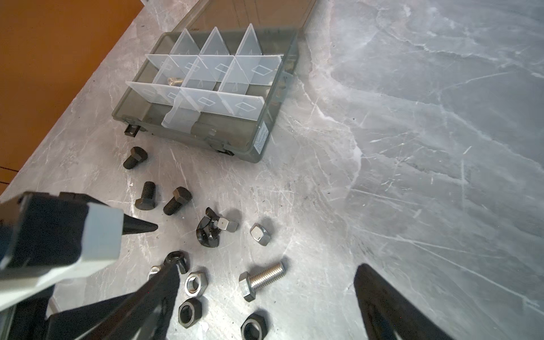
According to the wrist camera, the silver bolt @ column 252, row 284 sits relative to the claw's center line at 110 millimeters down.
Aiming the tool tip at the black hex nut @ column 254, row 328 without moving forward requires 11 millimeters left and 145 millimeters down.
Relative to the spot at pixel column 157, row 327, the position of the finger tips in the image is higher.
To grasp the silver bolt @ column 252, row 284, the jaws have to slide left.
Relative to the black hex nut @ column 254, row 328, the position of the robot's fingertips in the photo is higher.
